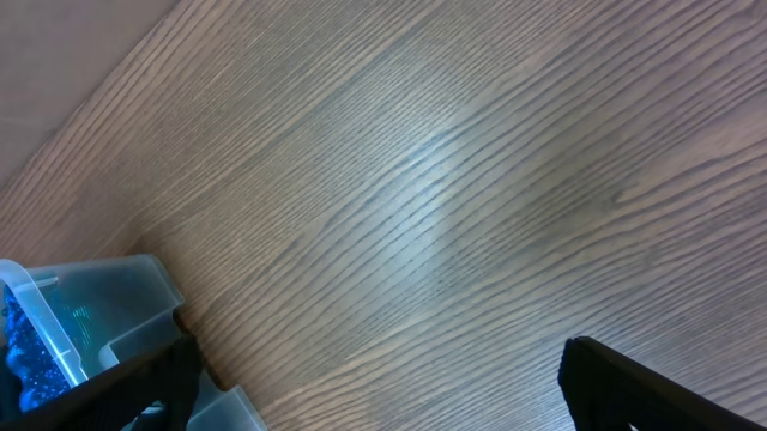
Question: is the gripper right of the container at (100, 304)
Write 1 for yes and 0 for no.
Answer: 1

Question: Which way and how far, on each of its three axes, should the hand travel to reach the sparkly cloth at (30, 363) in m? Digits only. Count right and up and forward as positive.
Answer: (-0.275, -0.161, 0.153)

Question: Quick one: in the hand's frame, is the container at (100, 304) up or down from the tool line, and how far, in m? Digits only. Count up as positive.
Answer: -0.135

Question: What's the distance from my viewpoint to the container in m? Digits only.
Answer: 0.328

